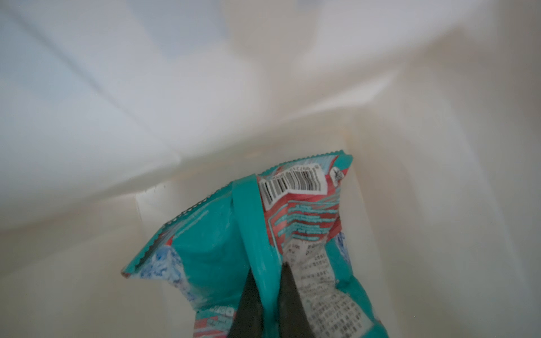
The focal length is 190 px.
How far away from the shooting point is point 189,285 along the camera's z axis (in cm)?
9.1

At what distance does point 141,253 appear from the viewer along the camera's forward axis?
0.304 ft

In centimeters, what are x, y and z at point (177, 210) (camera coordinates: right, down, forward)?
(-6.1, 2.6, 12.7)

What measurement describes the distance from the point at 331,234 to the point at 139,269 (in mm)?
99

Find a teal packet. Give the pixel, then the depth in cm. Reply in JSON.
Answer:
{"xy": [216, 248], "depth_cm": 8.7}

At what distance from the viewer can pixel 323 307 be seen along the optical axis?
9.4cm

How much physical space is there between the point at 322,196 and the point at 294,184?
0.60 inches

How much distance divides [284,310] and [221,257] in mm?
36

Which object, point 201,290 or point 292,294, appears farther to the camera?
point 201,290

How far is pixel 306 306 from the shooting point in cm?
9.2

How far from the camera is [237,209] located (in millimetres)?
83

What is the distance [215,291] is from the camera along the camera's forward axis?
0.307ft

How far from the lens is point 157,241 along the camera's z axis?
91mm

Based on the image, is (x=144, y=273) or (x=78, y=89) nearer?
(x=78, y=89)

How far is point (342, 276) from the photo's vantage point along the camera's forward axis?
0.109m

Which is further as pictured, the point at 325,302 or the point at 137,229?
the point at 137,229

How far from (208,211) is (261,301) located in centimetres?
4.1

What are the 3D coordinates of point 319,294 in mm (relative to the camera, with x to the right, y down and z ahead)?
(27, 61, 98)
